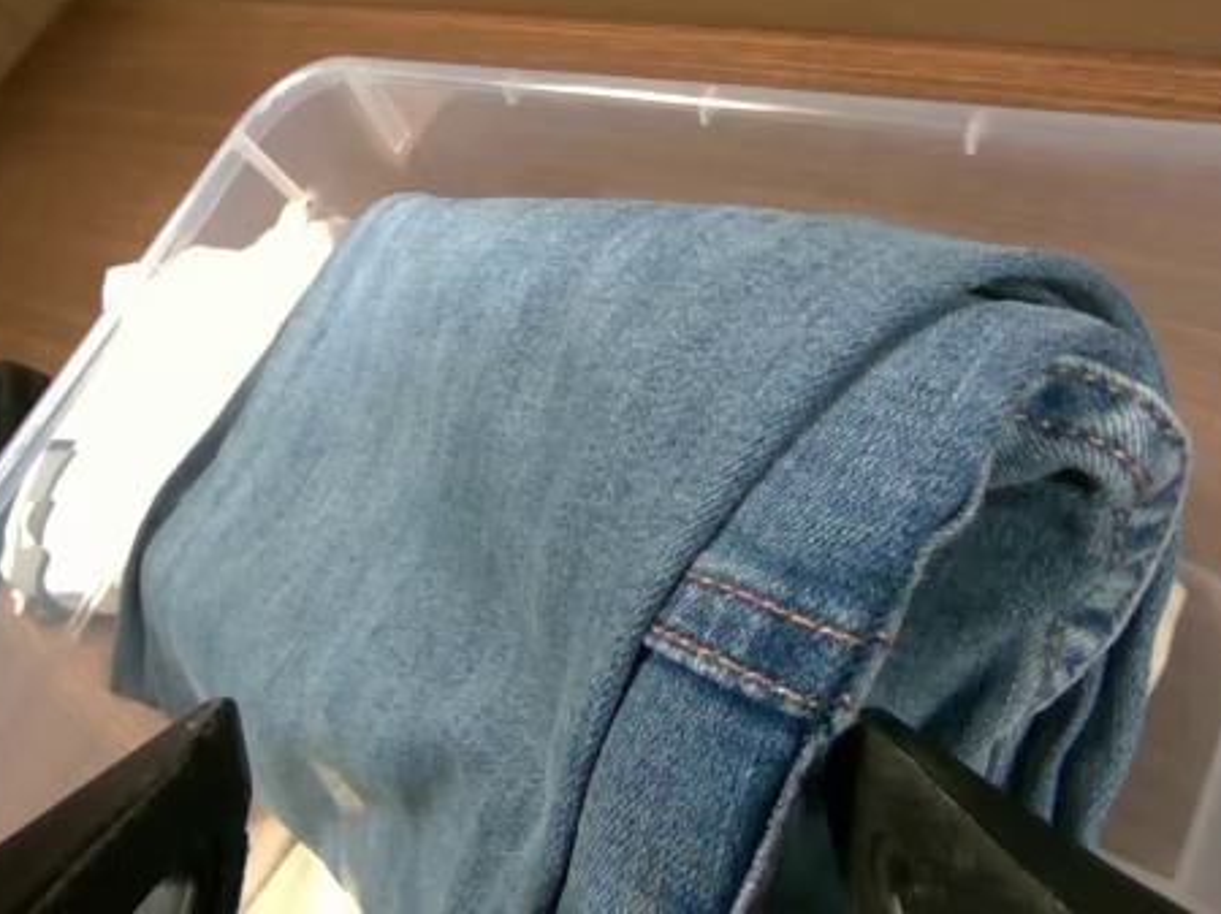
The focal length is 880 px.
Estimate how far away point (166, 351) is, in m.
0.236
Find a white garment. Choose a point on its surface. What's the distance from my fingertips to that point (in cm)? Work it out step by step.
Where the fingertips would meet: at (556, 746), depth ≈ 9.5 cm
White garment: at (207, 307), depth ≈ 24.1 cm
Ahead = object depth - fingertip depth = 24.1 - 9.5 = 14.6 cm
Right of the fingertips ≈ -9.6 cm
Down from the fingertips ≈ -6.6 cm
Distance = √(ahead² + right² + down²) = √(14.6² + (-9.6)² + (-6.6)²) = 18.7 cm
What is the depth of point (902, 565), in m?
0.081
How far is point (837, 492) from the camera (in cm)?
8.7
